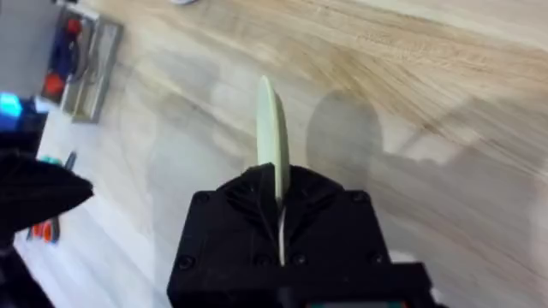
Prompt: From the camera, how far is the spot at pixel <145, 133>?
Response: around 48.8 cm

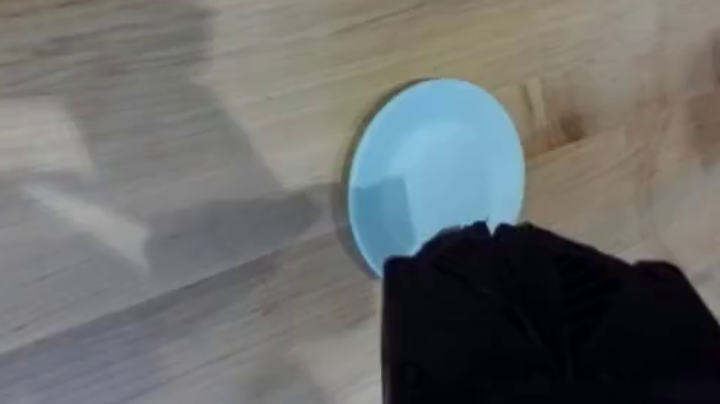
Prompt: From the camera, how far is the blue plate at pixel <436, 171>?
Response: around 28.2 cm

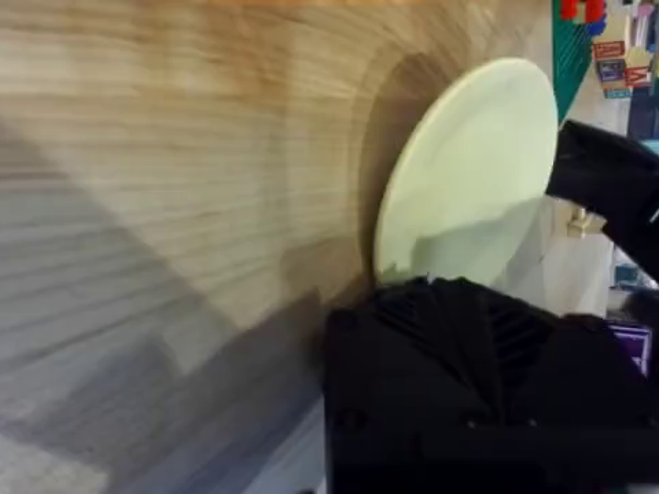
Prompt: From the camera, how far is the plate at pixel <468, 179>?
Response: around 19.9 cm

